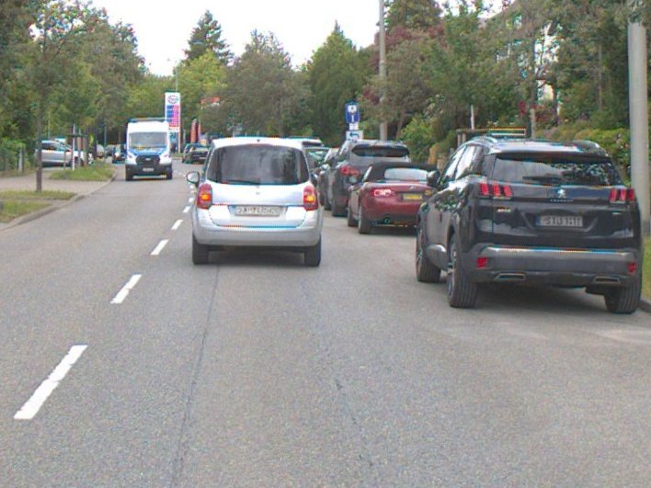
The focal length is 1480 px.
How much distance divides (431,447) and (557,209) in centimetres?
656

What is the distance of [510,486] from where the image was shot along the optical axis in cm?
700

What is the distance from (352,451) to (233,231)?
414 inches

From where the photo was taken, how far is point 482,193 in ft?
46.9

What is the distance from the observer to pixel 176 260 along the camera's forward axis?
19594 millimetres

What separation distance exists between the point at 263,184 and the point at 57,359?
297 inches

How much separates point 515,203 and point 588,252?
80 cm

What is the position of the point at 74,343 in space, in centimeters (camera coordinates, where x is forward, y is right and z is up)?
(1155, -194, -73)

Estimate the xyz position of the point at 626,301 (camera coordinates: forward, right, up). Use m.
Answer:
(14.59, 2.92, -0.53)

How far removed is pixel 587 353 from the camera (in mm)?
11535

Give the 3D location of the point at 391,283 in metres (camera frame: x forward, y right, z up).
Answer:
(16.89, 0.74, -0.42)

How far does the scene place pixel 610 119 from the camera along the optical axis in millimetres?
35914

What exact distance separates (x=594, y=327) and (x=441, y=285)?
3.84 m

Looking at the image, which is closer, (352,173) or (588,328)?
(588,328)

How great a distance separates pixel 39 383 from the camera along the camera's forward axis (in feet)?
31.8

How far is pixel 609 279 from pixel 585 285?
52cm

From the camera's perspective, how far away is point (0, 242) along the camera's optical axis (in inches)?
959

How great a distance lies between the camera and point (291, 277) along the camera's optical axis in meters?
17.4

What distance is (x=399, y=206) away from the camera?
84.2 ft
